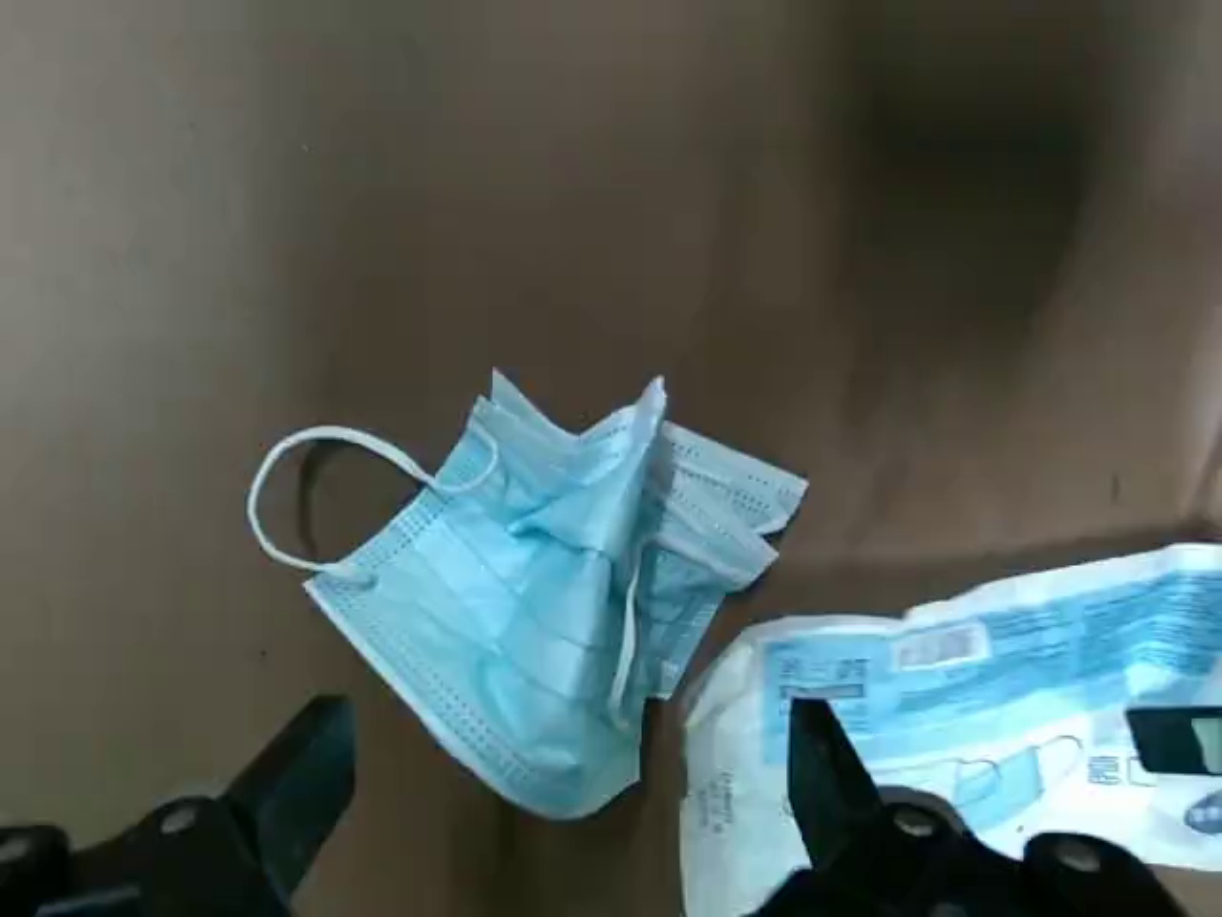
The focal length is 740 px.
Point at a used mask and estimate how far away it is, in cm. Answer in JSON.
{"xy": [556, 595], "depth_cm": 18.6}
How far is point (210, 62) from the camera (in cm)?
17.3
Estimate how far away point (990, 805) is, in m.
0.262
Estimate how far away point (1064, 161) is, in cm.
20.9
